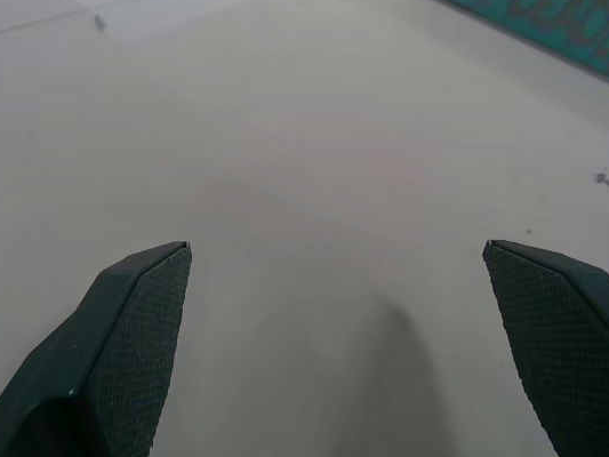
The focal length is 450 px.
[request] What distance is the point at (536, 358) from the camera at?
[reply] About 3.2 inches.
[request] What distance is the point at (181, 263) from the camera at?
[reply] About 3.7 inches.
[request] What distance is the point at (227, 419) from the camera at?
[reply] About 3.4 inches.
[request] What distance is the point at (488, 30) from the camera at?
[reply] About 8.7 inches.
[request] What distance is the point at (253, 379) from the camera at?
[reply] About 3.6 inches.
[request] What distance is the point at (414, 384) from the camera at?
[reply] About 3.9 inches.
